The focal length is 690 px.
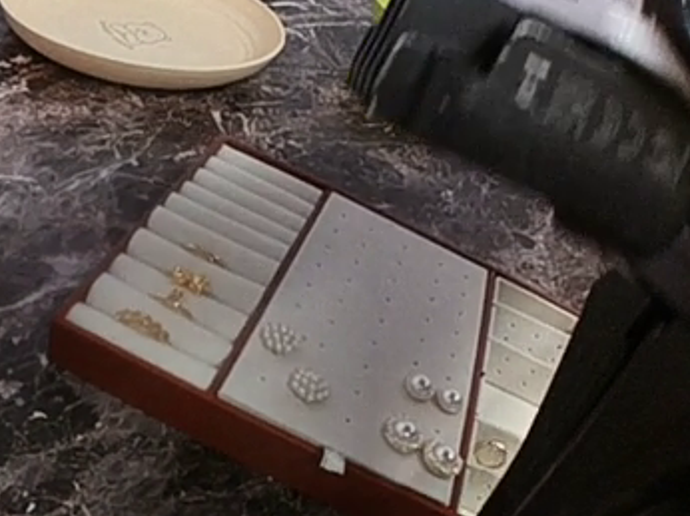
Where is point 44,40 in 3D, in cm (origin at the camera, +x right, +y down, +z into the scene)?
(-16.8, -12.7, 35.3)

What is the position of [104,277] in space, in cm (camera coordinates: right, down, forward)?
(-8.8, 0.7, 23.9)

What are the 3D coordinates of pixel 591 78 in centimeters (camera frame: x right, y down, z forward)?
(3.2, -2.3, 8.2)

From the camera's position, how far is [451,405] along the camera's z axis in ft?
0.826

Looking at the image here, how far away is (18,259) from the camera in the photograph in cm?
25.9

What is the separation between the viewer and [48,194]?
0.295 metres

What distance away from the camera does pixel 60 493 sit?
0.195 m

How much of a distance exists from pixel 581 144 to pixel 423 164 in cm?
36.8

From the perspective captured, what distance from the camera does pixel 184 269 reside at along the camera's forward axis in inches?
10.14

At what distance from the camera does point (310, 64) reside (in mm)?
506

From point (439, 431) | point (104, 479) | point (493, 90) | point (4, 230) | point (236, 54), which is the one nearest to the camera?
point (493, 90)

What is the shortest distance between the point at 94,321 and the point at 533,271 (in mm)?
268

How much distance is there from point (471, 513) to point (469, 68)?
0.605 ft

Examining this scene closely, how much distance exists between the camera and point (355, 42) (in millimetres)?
577

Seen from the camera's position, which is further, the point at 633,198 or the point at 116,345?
the point at 116,345

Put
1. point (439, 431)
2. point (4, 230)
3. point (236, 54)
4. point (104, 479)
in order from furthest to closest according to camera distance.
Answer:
point (236, 54)
point (4, 230)
point (439, 431)
point (104, 479)

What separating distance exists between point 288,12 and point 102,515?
0.483 meters

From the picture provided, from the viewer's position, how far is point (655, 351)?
0.121 m

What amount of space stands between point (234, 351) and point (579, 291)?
250 mm

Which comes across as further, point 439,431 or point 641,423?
point 439,431

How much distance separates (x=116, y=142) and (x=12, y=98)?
69 mm

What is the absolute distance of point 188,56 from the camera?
1.431 feet
